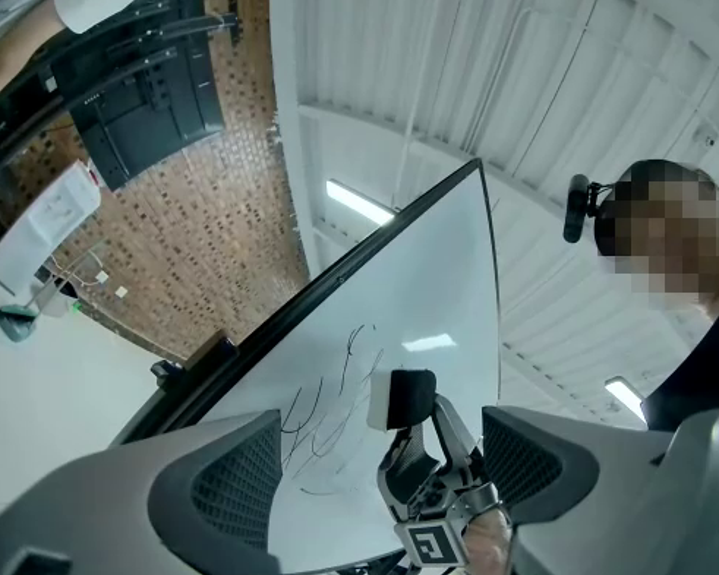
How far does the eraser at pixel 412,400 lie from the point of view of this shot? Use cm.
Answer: 17.4 centimetres from the camera.
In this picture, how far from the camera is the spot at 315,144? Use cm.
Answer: Depth: 231.8 centimetres.
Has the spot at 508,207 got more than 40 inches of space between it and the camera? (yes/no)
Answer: Yes
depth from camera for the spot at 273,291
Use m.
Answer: Maybe 3.323 metres.
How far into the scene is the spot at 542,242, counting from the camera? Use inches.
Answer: Roughly 54.3 inches from the viewpoint.
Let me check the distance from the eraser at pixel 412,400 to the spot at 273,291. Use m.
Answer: ~3.435 metres
